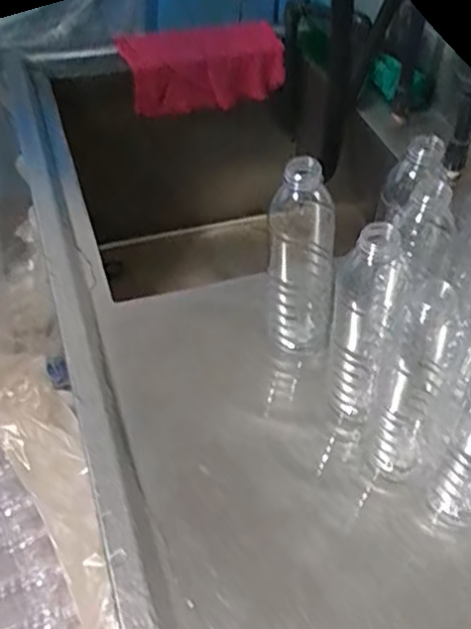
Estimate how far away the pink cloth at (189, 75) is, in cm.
110.8
